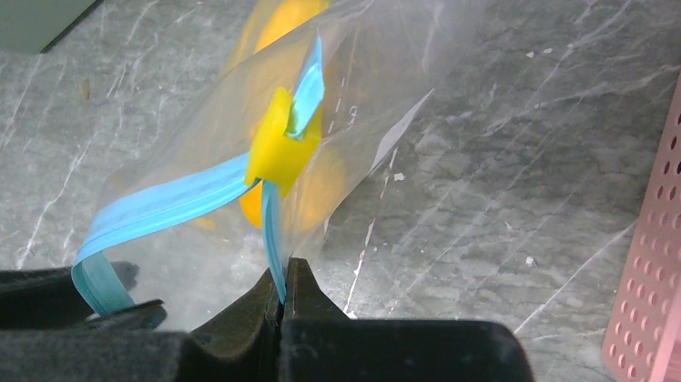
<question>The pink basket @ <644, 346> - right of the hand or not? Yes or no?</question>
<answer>Yes.</answer>
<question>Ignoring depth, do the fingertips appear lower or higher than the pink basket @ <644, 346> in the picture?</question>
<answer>Higher.</answer>
